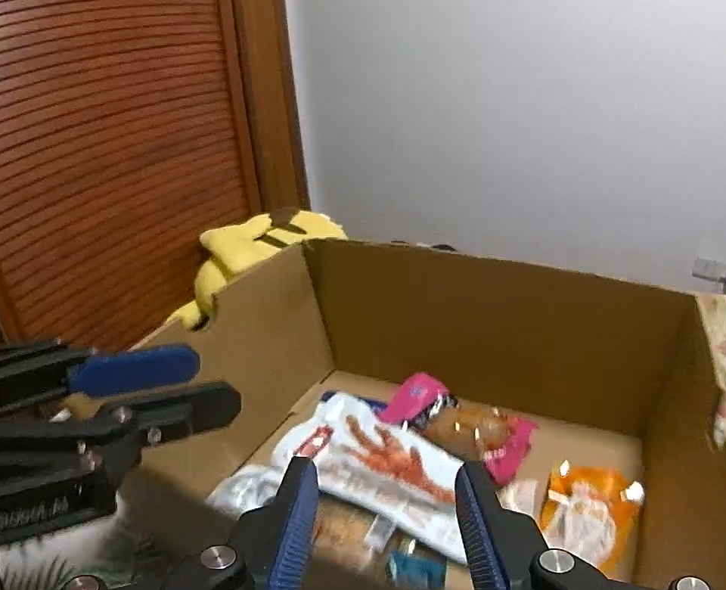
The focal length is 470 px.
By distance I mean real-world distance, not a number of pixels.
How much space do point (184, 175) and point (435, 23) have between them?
1.280 metres

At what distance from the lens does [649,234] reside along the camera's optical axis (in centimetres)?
161.8

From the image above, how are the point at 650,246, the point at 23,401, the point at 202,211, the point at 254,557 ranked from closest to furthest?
the point at 254,557, the point at 23,401, the point at 202,211, the point at 650,246

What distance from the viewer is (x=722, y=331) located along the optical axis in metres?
0.824

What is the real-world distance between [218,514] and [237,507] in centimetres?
13.0

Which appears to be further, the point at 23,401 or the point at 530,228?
the point at 530,228

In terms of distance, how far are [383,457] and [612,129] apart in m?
1.720

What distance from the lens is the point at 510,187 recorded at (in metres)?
1.839

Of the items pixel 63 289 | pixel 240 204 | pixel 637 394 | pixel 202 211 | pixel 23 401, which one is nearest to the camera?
pixel 23 401

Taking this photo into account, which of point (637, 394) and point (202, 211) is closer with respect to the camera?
point (637, 394)

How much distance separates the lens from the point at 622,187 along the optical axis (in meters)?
1.601

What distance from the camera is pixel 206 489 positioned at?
11.41 inches

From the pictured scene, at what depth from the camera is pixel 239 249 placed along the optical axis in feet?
3.164

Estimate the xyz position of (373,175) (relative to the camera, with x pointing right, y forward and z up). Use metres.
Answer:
(0.047, 2.115, 0.558)

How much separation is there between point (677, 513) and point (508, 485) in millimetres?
112

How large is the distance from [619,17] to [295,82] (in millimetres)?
1461

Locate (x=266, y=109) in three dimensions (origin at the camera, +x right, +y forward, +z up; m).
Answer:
(-0.418, 1.880, 0.810)

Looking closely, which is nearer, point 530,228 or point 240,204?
point 240,204

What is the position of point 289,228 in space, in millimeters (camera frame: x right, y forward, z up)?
(-177, 1108, 161)

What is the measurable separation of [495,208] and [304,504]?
6.392 feet

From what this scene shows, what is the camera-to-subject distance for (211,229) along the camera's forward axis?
1.062m

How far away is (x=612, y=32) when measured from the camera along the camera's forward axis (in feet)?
4.407

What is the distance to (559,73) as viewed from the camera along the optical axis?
152.4 cm
